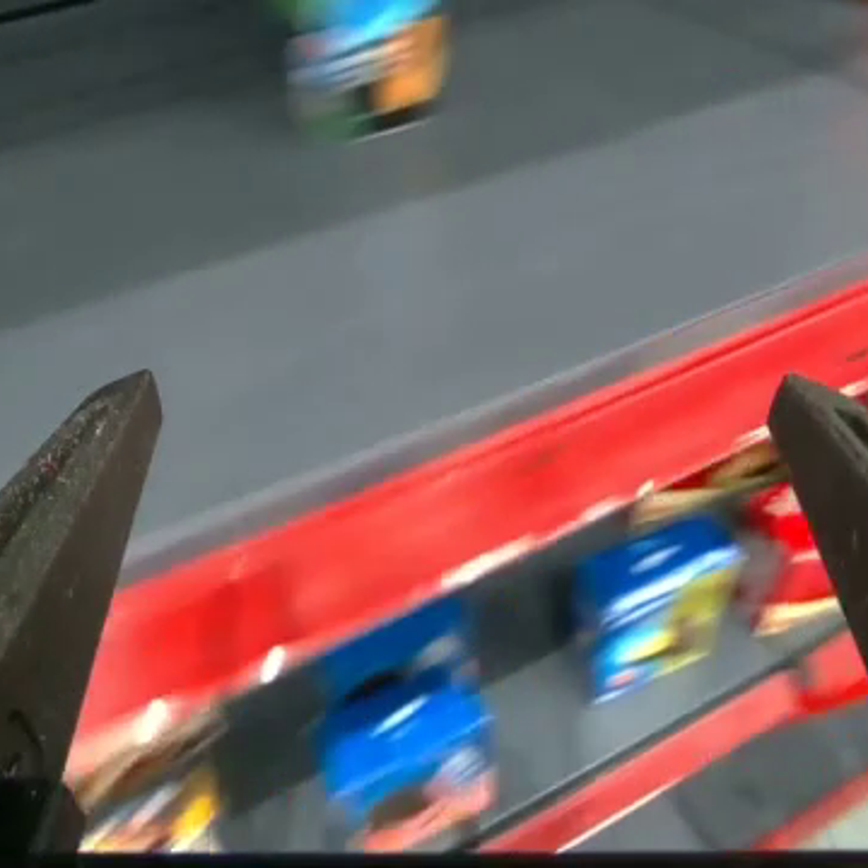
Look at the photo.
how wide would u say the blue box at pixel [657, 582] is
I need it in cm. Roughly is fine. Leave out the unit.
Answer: 11
